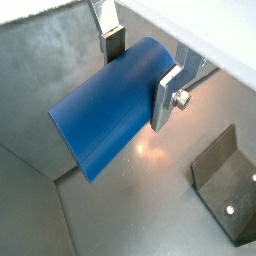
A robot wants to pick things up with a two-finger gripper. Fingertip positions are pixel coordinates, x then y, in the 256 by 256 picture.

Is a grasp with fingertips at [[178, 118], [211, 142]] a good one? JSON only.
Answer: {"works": false, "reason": "finger_hits_object"}

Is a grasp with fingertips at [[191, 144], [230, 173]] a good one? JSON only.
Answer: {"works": true}

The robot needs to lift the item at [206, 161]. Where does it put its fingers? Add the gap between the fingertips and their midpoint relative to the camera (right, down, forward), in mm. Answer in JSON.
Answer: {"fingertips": [[202, 145], [223, 168]], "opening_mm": 46, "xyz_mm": [164, 39, 291]}

